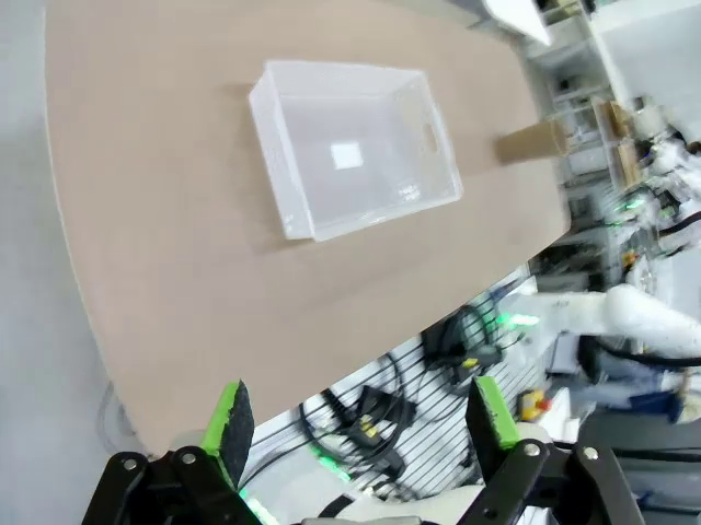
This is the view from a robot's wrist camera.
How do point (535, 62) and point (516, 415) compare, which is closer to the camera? Weighing point (535, 62) against point (516, 415) for camera distance, the nearer is point (516, 415).
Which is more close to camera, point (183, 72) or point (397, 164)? Measured from the camera, the closer of point (183, 72) and point (397, 164) is point (183, 72).
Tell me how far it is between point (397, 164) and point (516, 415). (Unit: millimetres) As the crow flies, point (397, 164) to point (516, 415) is 867 mm.
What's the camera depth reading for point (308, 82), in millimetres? Looking through the camera, point (308, 82) is about 475 mm away.
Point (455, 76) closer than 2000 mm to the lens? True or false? True
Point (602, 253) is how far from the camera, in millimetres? Point (602, 253) is at a depth of 2238 mm.
